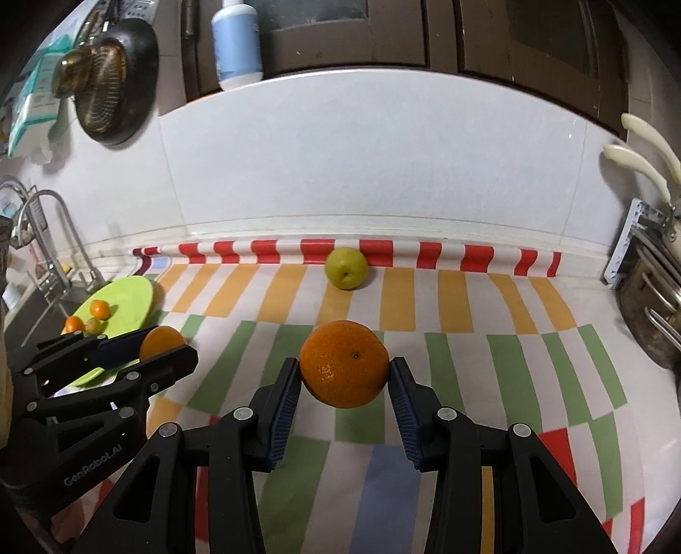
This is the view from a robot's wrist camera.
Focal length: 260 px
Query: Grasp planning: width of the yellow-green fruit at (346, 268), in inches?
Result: It measures about 1.9 in.
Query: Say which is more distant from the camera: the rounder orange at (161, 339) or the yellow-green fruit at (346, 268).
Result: The yellow-green fruit is further.
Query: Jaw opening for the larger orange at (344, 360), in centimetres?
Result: About 3.9 cm, judging by the image.
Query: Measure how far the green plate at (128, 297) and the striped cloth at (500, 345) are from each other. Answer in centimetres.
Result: It's about 50.6 cm.
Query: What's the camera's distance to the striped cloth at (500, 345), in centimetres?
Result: Around 23.0 cm.
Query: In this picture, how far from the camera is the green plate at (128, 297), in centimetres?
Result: Estimated at 31.0 cm.
